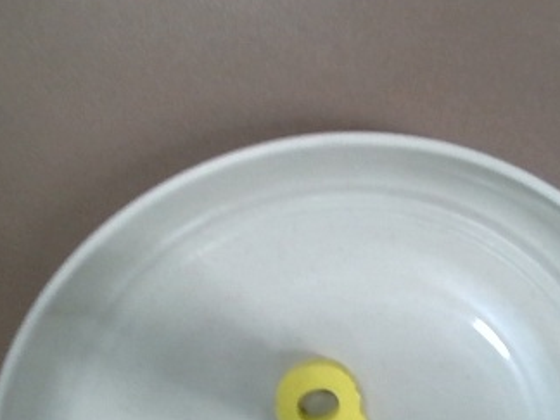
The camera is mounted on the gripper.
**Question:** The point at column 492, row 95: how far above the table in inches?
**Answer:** 0 in

